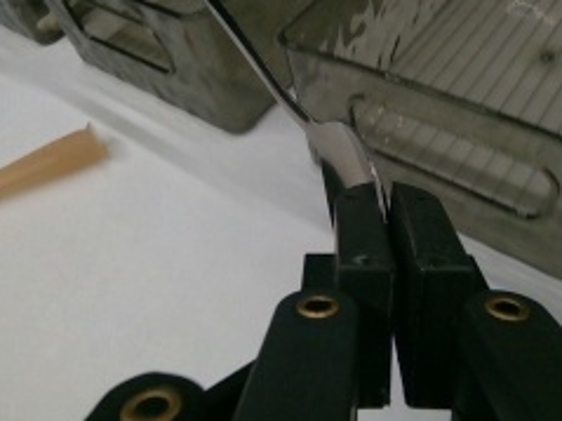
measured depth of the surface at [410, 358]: 8 centimeters
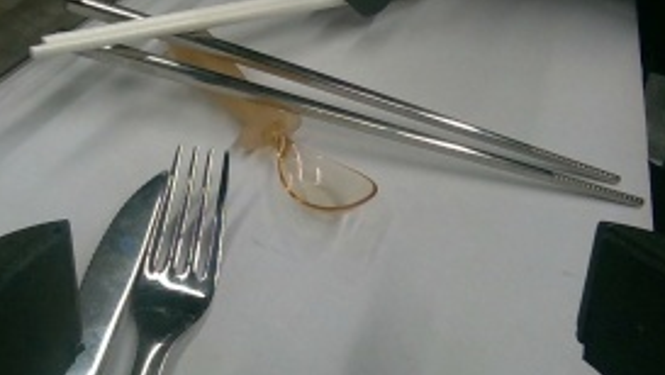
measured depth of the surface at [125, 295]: 15 centimeters
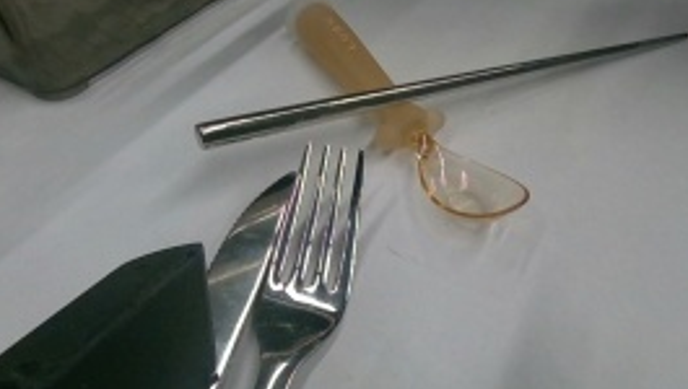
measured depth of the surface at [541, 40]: 25 centimeters
